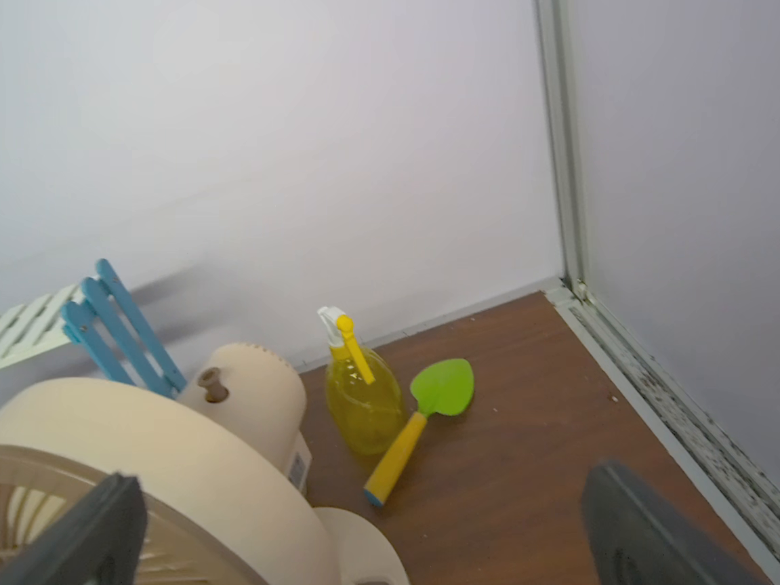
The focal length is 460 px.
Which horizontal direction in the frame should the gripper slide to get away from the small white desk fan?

right

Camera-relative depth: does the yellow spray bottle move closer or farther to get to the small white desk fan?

closer

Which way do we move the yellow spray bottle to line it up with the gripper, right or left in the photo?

left

